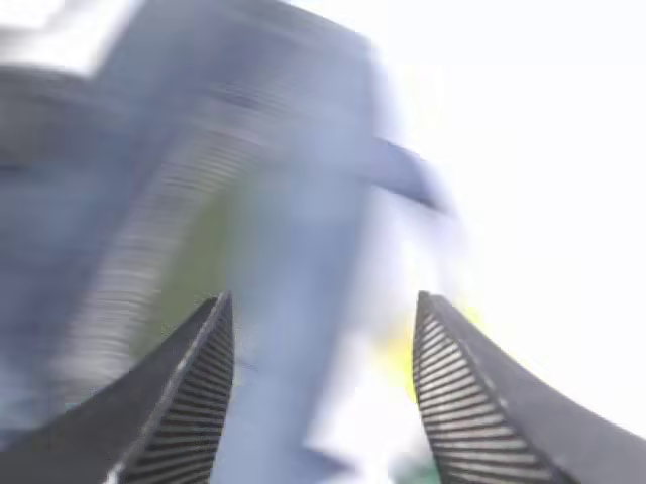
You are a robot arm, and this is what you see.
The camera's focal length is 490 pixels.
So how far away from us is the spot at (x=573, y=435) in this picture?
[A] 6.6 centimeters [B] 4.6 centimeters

[A]

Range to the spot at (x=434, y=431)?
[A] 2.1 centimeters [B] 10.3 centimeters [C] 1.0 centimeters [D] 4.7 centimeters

[B]

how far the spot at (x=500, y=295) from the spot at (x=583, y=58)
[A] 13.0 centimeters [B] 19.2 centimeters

[B]

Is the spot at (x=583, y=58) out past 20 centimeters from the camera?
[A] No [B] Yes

[B]

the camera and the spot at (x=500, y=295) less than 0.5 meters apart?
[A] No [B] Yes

[B]

